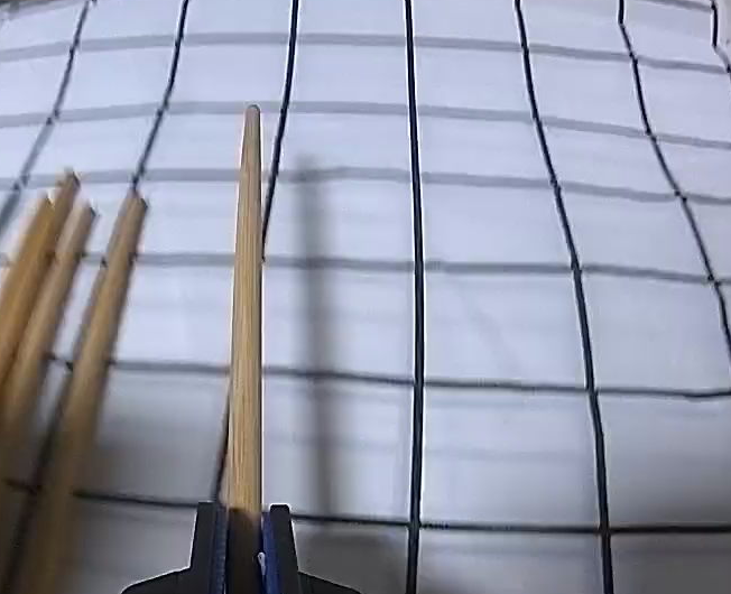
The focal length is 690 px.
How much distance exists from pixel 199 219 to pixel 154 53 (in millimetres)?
100

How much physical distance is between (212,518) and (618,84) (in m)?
0.24

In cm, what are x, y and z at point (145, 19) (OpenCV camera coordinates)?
(-9.1, -12.5, 27.6)

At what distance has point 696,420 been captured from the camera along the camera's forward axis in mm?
173

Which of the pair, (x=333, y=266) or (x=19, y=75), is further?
(x=19, y=75)

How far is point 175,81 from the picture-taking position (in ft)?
0.87

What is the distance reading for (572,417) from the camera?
0.17 meters

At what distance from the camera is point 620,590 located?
14.5cm

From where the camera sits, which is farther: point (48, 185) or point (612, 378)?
point (48, 185)

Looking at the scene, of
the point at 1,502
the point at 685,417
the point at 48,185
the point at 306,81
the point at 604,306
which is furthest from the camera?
the point at 306,81

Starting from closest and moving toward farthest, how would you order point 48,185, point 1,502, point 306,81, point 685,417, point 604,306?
point 1,502, point 685,417, point 604,306, point 48,185, point 306,81

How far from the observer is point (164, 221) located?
217 millimetres

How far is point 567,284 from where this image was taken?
0.661 ft

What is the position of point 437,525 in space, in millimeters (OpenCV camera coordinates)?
(18, 53, 156)

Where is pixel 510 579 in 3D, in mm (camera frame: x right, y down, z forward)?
(35, 63, 147)

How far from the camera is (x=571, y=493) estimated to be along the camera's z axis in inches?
6.34

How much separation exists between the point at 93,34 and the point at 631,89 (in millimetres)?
230

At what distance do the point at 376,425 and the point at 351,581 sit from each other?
41 mm

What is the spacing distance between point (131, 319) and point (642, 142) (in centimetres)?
19.7

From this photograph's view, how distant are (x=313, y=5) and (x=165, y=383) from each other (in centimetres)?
18.3

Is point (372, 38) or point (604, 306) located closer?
point (604, 306)

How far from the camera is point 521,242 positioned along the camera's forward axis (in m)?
0.21

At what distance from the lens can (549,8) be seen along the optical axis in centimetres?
27.8
